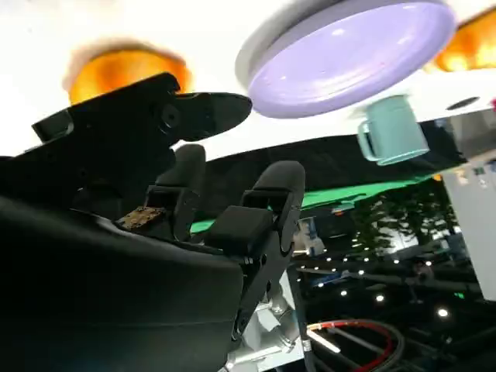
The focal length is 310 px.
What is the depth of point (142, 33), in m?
0.214
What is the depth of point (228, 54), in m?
0.261
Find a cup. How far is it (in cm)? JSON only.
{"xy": [395, 139], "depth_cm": 46.3}
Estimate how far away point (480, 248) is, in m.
2.304
